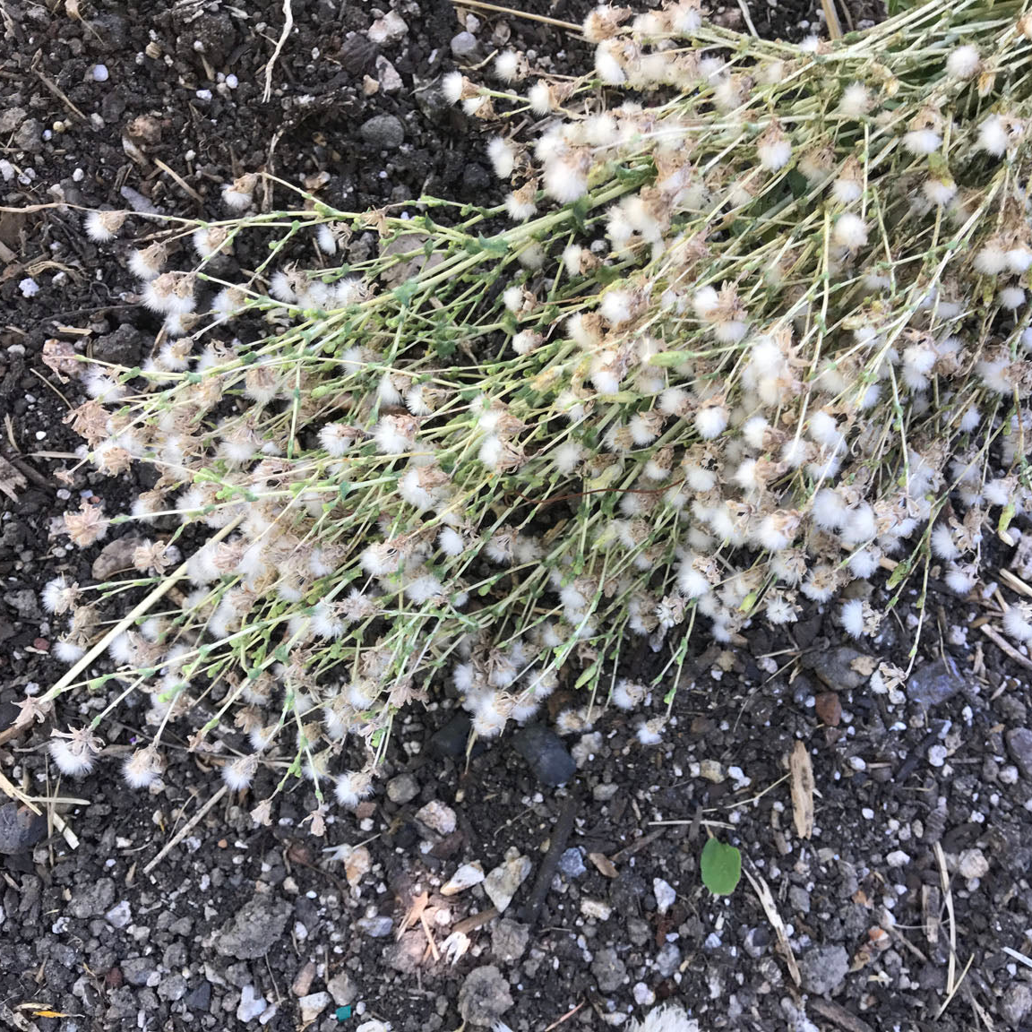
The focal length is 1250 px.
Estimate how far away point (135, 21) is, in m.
0.306
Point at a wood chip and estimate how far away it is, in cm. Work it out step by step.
Pixel: (802, 788)
Endpoints: (799, 742), (804, 837)
Size in the image = sqrt((804 - 799)**2 + (837 - 742)**2) = 95 px
True size ~ 2.3 cm
Depth = focal length * true size / size in the image = 1250 * 2.3 / 95 = 30.3 cm
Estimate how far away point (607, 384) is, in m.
0.223
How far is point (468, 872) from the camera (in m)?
0.292
